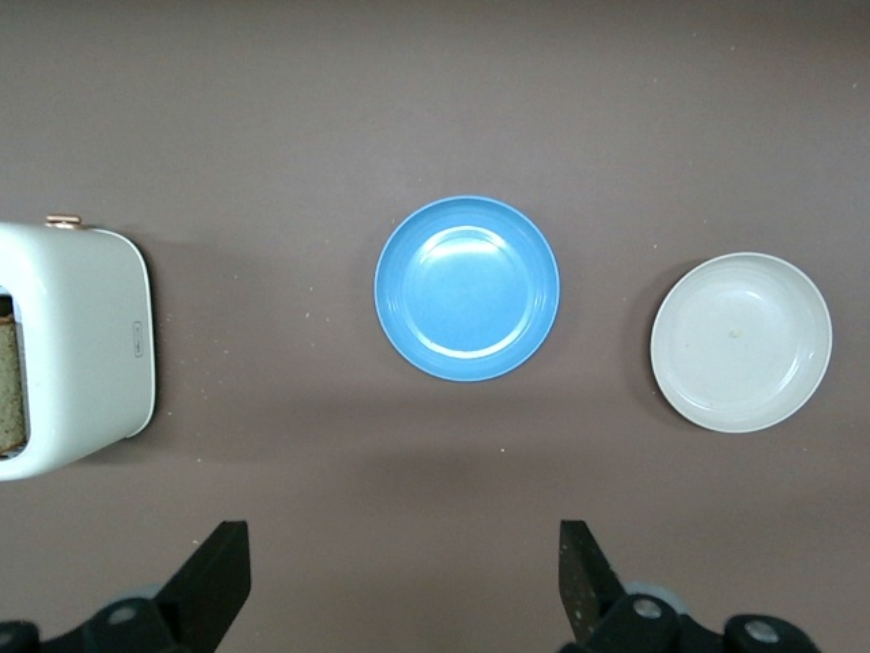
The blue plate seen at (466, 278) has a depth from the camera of 58 centimeters.
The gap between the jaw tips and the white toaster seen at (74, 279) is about 45 centimeters.
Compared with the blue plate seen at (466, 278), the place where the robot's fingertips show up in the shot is lower.
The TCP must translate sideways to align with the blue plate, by 4 centimeters right.
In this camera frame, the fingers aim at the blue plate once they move up.
